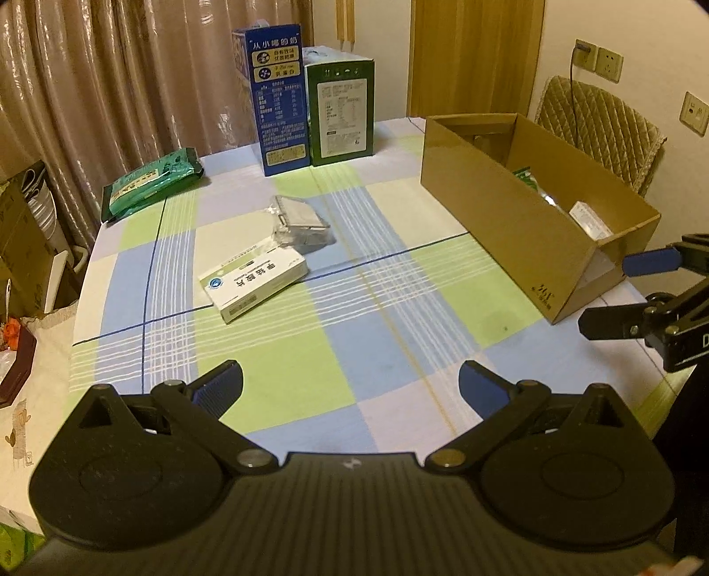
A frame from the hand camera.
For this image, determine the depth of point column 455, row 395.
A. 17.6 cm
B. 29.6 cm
B. 29.6 cm
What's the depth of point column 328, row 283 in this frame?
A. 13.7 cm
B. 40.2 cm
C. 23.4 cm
B. 40.2 cm
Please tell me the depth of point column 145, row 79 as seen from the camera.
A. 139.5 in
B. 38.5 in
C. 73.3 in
B. 38.5 in
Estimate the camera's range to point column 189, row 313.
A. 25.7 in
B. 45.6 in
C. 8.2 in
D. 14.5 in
D. 14.5 in
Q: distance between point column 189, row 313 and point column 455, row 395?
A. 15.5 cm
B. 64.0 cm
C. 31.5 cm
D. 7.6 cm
C. 31.5 cm
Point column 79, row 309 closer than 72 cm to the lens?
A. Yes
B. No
A. Yes
